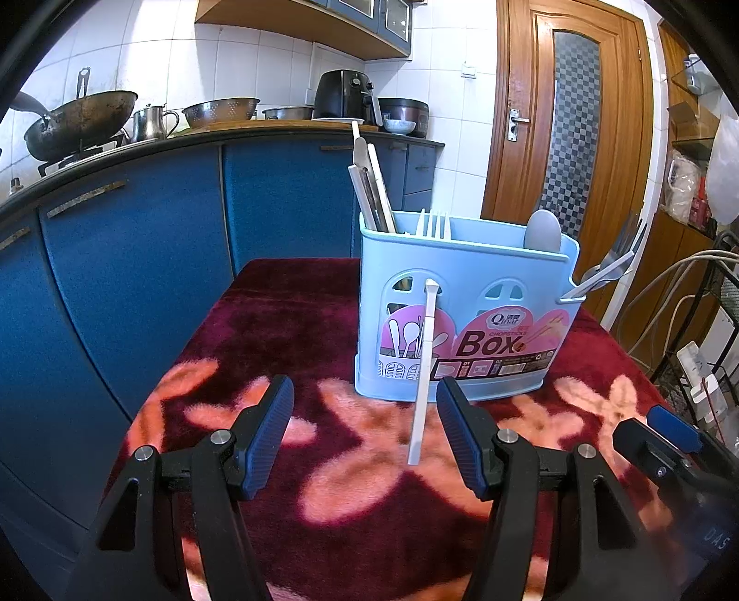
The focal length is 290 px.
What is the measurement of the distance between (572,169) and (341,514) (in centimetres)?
159.8

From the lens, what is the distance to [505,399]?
22.6 centimetres

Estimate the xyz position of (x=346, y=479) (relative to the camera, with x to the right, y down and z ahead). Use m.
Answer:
(-0.015, 0.115, 0.157)

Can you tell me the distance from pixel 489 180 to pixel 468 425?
153.7 centimetres

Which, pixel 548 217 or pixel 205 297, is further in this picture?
pixel 205 297

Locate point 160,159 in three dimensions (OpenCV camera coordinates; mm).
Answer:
(-364, -250, 352)

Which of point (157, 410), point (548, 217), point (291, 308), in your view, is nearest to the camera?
point (548, 217)

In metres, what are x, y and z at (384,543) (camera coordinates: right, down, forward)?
(0.009, 0.139, 0.119)

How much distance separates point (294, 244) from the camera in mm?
747

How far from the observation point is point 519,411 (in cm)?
21.1

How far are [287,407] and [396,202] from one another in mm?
1173

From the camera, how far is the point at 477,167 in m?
1.330

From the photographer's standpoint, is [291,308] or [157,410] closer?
[157,410]

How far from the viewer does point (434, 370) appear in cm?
20.9

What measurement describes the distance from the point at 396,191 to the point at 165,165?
93.4 centimetres

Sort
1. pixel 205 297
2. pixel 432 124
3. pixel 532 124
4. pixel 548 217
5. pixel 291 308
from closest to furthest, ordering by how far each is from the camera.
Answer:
pixel 548 217
pixel 291 308
pixel 205 297
pixel 532 124
pixel 432 124

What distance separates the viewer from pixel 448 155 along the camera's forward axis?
1.379 metres

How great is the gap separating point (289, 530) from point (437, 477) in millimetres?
102

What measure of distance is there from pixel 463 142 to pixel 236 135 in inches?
49.56

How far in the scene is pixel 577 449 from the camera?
0.060m

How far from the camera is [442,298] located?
0.177 metres

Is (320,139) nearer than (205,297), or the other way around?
(205,297)

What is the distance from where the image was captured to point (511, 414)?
0.684ft
